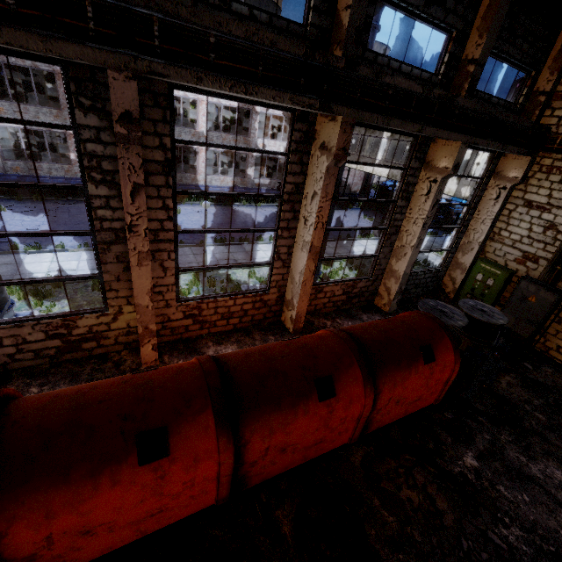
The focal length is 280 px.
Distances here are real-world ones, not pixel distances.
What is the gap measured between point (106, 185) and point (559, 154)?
14.2 meters

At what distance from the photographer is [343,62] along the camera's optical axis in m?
5.75

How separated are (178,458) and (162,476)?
0.96 feet

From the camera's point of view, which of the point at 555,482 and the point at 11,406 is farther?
the point at 555,482

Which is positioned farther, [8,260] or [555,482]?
[8,260]

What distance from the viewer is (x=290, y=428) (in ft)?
16.3

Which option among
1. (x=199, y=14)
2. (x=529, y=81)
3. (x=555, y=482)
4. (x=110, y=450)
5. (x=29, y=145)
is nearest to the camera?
(x=110, y=450)

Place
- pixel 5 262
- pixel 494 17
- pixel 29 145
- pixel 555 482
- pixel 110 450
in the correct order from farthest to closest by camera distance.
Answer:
pixel 29 145, pixel 5 262, pixel 494 17, pixel 555 482, pixel 110 450

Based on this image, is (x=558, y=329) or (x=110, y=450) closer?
(x=110, y=450)

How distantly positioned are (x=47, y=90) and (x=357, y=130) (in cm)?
4371

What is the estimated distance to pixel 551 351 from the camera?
1062 centimetres

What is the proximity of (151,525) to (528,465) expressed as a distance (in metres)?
8.17

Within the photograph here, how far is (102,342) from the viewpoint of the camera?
7.42 m

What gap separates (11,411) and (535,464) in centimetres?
1045

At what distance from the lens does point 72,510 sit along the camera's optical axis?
3.54 m

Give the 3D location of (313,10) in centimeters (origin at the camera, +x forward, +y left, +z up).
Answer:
(592, -68, 569)

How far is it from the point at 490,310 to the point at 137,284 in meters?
11.5

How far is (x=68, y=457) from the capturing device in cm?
358

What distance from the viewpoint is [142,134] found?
5652 millimetres

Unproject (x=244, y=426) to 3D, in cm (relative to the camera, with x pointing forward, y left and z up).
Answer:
(456, 59, -236)

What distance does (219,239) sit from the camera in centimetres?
1667

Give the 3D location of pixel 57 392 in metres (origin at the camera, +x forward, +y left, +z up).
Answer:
(4.27, 3.40, -1.70)

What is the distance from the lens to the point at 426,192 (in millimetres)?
9461
